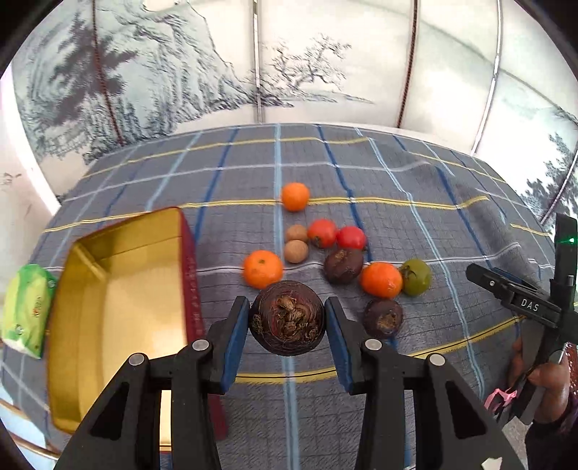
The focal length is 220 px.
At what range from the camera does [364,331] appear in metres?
0.085

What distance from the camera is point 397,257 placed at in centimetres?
23.9

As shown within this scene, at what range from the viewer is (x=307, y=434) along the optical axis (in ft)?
0.400

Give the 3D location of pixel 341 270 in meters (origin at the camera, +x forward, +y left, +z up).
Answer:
(0.203, -0.050, -0.023)

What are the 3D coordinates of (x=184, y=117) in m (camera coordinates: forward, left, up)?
(0.566, 0.328, 0.407)

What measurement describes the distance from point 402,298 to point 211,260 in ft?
0.685

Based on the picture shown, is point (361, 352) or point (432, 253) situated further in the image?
point (432, 253)

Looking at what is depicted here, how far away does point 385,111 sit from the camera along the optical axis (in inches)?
24.20

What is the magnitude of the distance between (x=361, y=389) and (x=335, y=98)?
749mm

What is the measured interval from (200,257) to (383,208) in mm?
253

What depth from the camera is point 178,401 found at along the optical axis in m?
0.047

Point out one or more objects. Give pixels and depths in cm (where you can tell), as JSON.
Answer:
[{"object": "open gold tin", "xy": [126, 307], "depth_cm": 19.4}, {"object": "painted screen", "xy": [289, 64], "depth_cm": 50.0}, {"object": "dark brown round fruit", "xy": [287, 320], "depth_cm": 10.2}, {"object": "green packet", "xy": [25, 307]}]

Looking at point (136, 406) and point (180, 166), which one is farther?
point (180, 166)

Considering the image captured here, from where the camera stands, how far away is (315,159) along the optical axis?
382 mm

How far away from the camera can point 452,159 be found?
1.483 feet

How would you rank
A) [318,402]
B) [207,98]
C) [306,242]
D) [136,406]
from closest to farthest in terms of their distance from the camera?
[136,406] → [318,402] → [306,242] → [207,98]

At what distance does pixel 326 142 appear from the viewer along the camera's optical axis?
1.444 ft

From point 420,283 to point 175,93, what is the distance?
75.1cm
